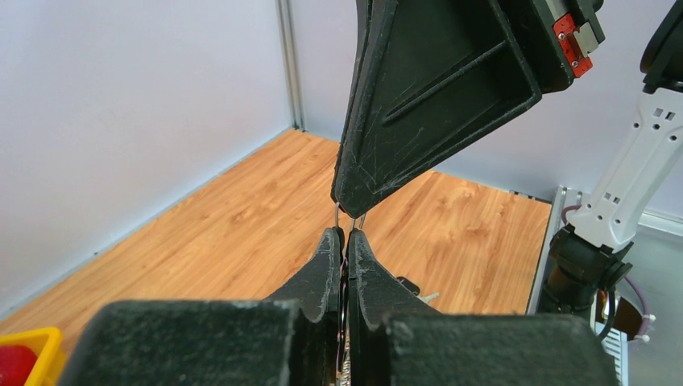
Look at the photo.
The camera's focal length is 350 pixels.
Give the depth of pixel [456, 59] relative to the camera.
125 millimetres.
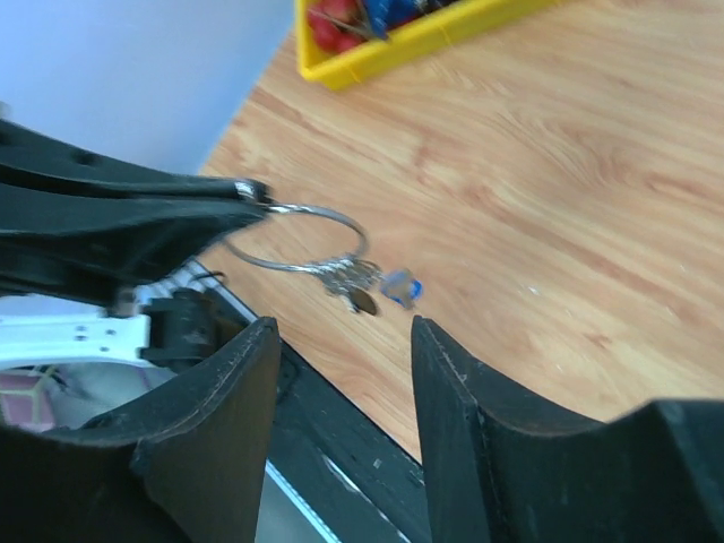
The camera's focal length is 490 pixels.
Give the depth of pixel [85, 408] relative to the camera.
734 millimetres.
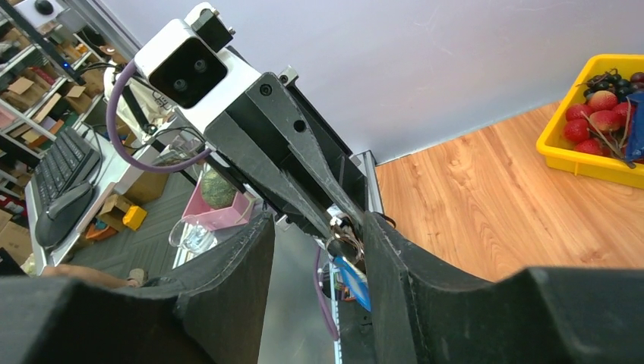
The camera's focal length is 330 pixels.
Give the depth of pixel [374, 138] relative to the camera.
786 millimetres.
